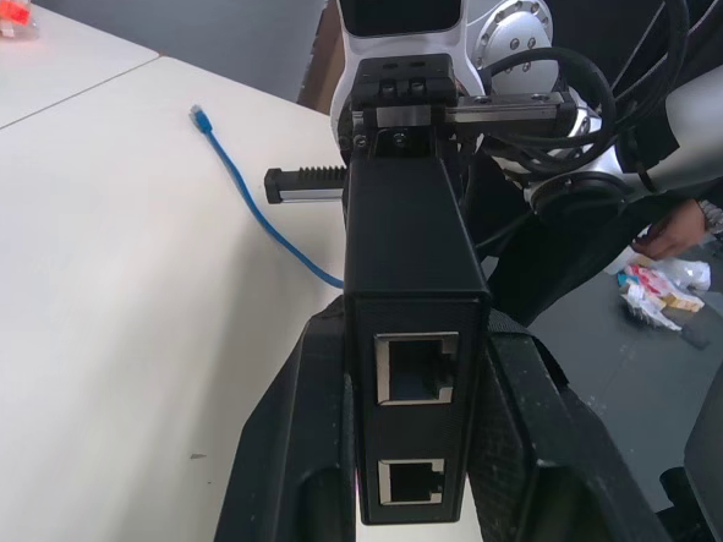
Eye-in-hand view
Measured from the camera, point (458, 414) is 3.0 in away.
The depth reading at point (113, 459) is 7.8 in.
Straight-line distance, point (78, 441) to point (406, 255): 7.4 in.
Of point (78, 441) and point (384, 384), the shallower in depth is point (384, 384).
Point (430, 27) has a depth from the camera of 7.0 in.
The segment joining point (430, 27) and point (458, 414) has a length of 6.0 in.
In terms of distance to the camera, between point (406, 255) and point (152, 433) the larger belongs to point (152, 433).
